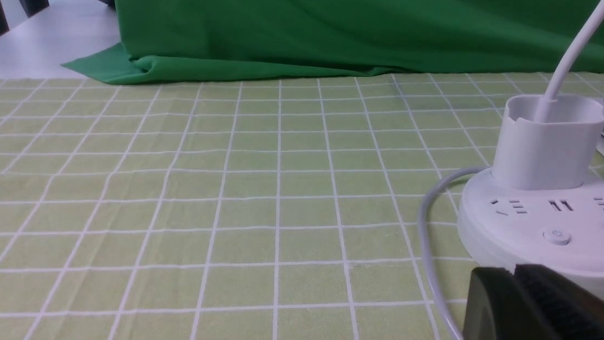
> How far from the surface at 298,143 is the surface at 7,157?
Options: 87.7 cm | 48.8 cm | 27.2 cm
27.2 cm
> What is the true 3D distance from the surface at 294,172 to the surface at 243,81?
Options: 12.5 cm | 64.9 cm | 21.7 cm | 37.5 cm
21.7 cm
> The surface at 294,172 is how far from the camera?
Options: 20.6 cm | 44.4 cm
44.4 cm
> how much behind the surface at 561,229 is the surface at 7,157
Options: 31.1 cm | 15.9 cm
15.9 cm
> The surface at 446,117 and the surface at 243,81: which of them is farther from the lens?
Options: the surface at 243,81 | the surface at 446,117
the surface at 243,81
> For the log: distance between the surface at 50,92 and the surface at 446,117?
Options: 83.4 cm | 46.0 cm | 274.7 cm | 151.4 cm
46.0 cm
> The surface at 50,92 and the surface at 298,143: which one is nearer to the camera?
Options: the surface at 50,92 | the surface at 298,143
the surface at 298,143
